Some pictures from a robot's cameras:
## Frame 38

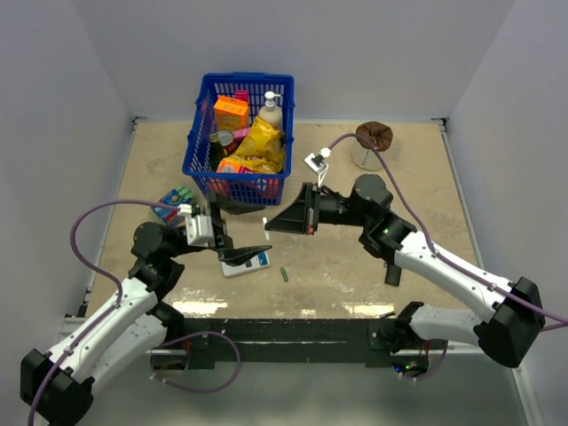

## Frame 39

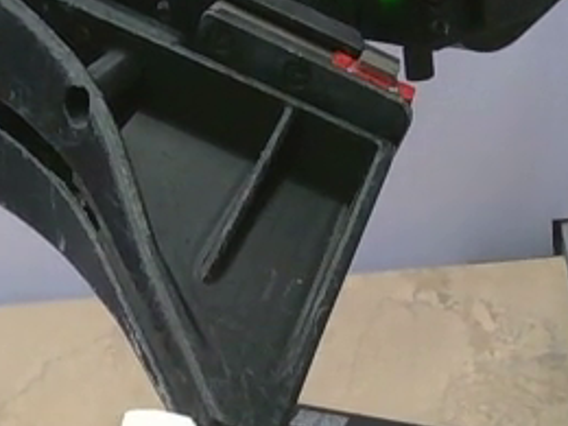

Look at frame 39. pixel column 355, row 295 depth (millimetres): 786
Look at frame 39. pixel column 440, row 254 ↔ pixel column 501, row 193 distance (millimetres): 85
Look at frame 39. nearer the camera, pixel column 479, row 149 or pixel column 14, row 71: pixel column 14, row 71
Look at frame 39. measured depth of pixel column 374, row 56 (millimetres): 196
